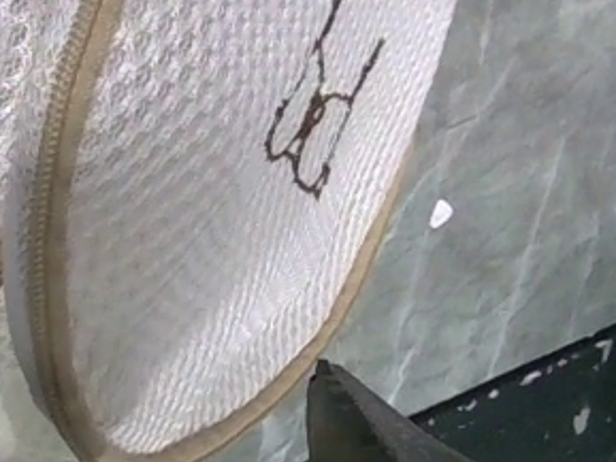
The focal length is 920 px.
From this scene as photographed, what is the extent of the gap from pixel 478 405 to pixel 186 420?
7.51 inches

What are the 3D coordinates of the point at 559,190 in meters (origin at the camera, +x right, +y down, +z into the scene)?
(0.089, -0.014, 0.347)

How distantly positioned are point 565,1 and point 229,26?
203mm

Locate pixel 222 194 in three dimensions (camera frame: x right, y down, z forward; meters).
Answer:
(-0.016, -0.006, 0.166)

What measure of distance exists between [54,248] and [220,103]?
0.135 feet

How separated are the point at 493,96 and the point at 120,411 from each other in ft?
0.641

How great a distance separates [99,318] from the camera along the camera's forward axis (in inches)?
5.68

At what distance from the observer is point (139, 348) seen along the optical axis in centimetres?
15.9

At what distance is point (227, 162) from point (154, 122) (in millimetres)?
26

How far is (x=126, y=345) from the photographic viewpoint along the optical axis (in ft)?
0.506

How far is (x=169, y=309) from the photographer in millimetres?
163

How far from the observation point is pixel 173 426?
0.592 feet

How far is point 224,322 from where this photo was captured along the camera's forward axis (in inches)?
7.30

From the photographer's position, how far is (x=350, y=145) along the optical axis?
21.2 centimetres

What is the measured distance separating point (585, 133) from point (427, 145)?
7.4 cm

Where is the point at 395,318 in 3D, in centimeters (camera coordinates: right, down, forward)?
(2.8, 3.0, 31.7)

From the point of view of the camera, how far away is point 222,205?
167 mm

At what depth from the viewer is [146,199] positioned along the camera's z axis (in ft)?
0.475
